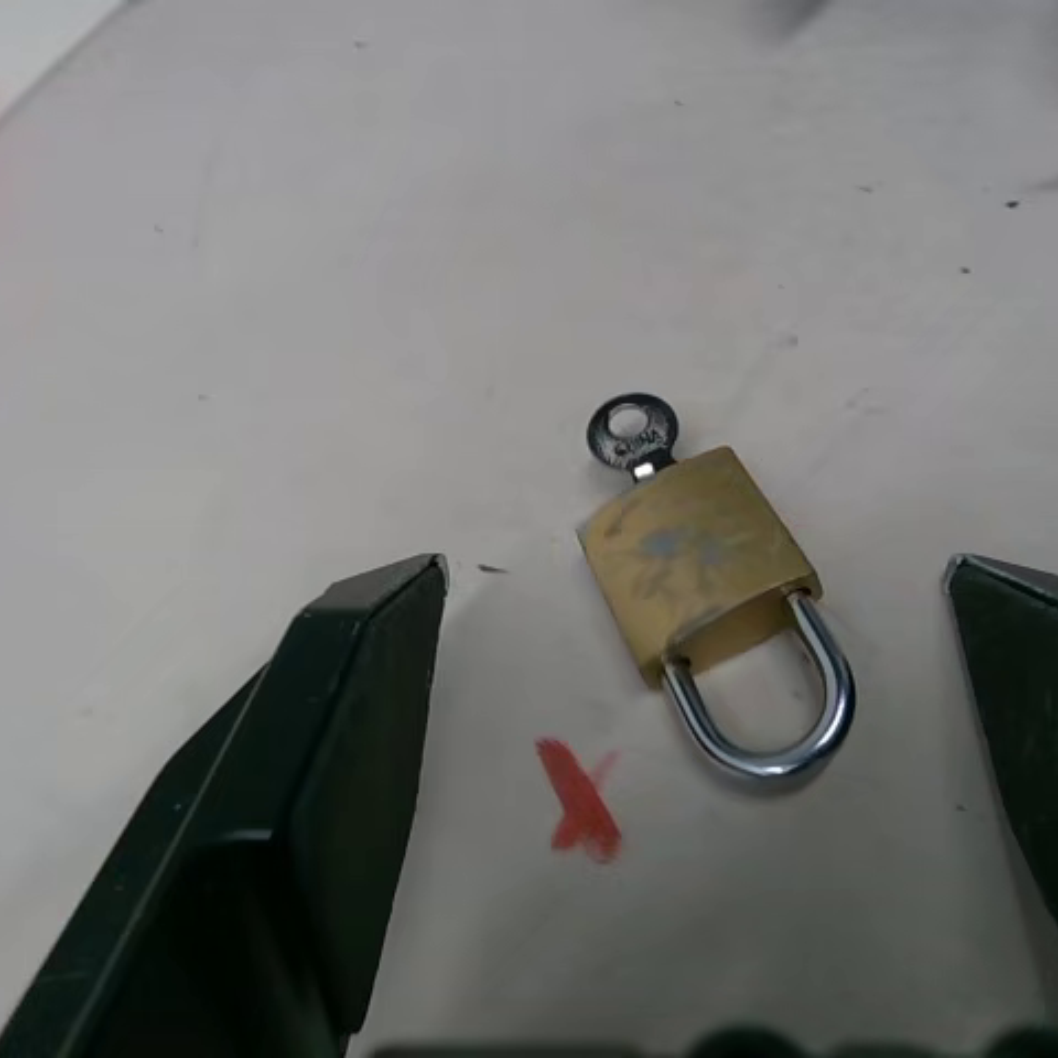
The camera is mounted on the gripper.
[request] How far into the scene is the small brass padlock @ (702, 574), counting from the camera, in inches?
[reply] 4.2in
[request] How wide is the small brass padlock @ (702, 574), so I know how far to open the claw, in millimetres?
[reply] 24mm
